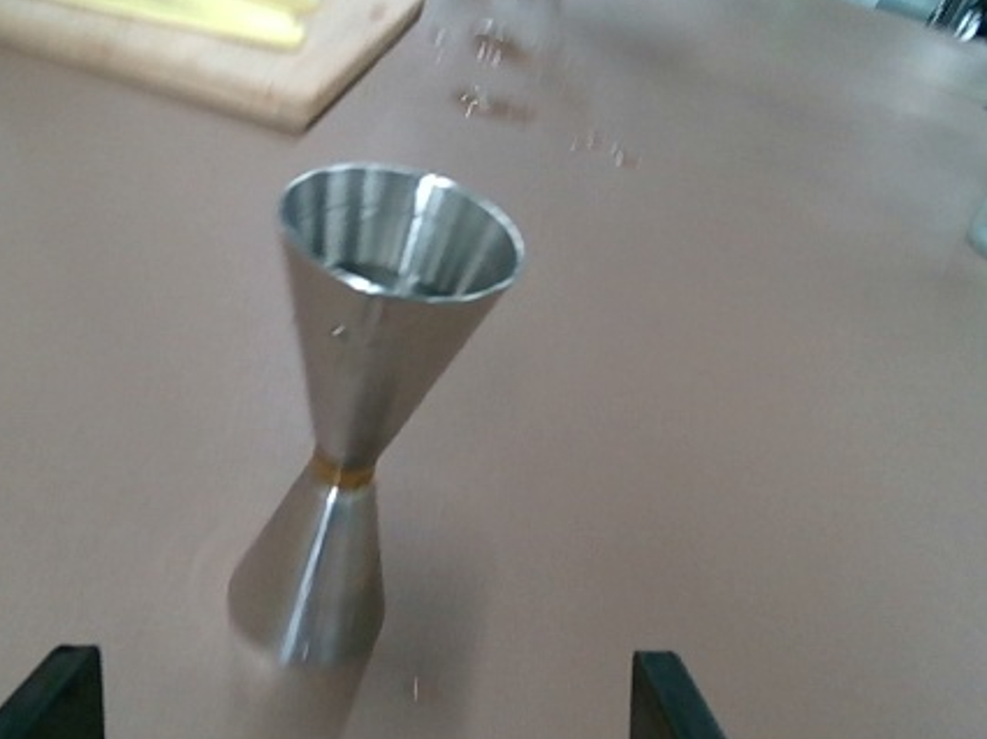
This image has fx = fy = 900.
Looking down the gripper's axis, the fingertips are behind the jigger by 25 mm.
